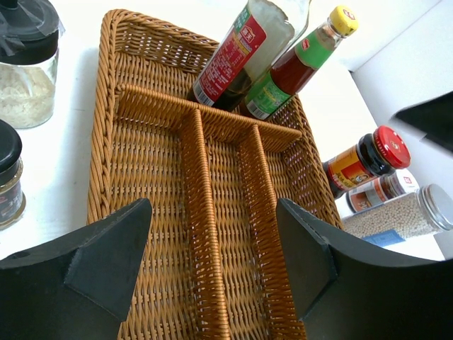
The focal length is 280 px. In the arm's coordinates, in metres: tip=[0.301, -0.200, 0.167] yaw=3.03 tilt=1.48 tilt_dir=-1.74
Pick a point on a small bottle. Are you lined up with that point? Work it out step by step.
Small bottle: pixel (381, 152)
Where the gripper would land, going straight down: (135, 265)
Offset right in the picture ~ 0.264 m
Offset up in the picture ~ 0.153 m
Picture right, in the arm's axes = (cos(yaw), sin(yaw)) = (cos(3.03), sin(3.03)) = (-0.994, 0.111)
Picture up, in the arm's axes = (-sin(yaw), cos(yaw)) = (-0.111, -0.994)
Move = offset right * picture right + offset up * picture up = 0.264 * (-0.994, 0.111) + 0.153 * (-0.111, -0.994) = (-0.279, -0.123) m
Target = tip + move = (0.301, -0.200) + (-0.279, -0.123) = (0.022, -0.323) m
Length of the move = sqrt((-0.279)**2 + (-0.123)**2) = 0.305 m
Lined up (within 0.02 m)? 0.305 >= 0.02, so no
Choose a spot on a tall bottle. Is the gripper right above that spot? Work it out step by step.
Tall bottle: pixel (267, 26)
Where the gripper would land, going straight down: (135, 265)
Offset right in the picture ~ 0.047 m
Offset up in the picture ~ 0.197 m
Picture right, in the arm's axes = (cos(yaw), sin(yaw)) = (cos(3.03), sin(3.03)) = (-0.994, 0.111)
Picture up, in the arm's axes = (-sin(yaw), cos(yaw)) = (-0.111, -0.994)
Move = offset right * picture right + offset up * picture up = 0.047 * (-0.994, 0.111) + 0.197 * (-0.111, -0.994) = (-0.069, -0.191) m
Target = tip + move = (0.301, -0.200) + (-0.069, -0.191) = (0.232, -0.391) m
Length of the move = sqrt((-0.069)**2 + (-0.191)**2) = 0.203 m
Lined up (within 0.02 m)? 0.203 >= 0.02, so no
